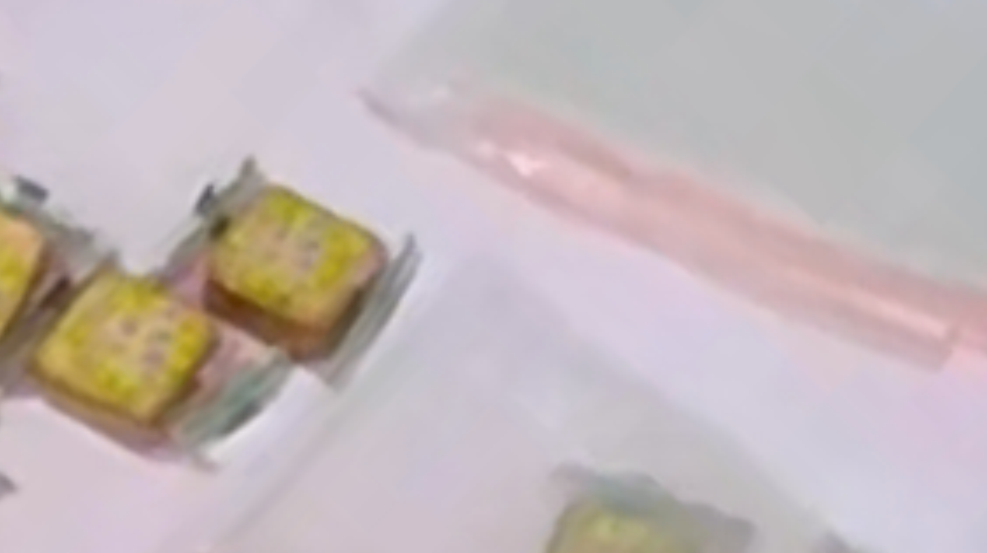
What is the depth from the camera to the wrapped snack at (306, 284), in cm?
58.5
